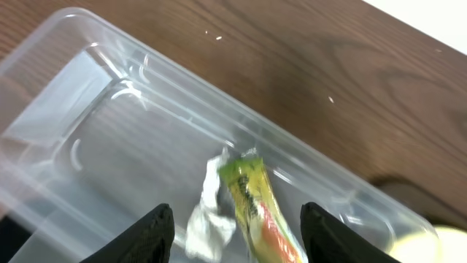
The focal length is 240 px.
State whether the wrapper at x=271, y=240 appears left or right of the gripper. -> Going by the photo, right.
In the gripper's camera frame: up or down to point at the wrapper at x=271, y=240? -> Camera frame says down.
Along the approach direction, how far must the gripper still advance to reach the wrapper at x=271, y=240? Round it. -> 3 in.
